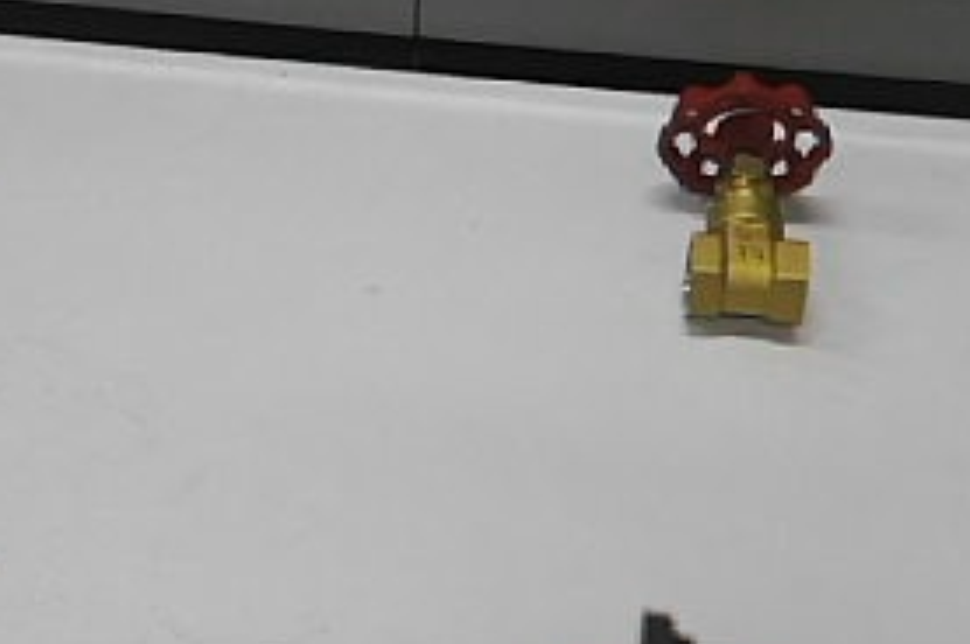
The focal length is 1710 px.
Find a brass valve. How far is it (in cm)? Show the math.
Position in the image: (744, 141)
Opposite edges: (733, 313), (752, 79)
Size in the image = sqrt((752 - 733)^2 + (313 - 79)^2) = 235 px
True size ≈ 7.0 cm
Depth = focal length * true size / size in the image = 1710 * 7.0 / 235 = 50.9 cm
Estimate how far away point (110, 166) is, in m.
0.52
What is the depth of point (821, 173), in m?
0.56
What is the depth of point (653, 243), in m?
0.52
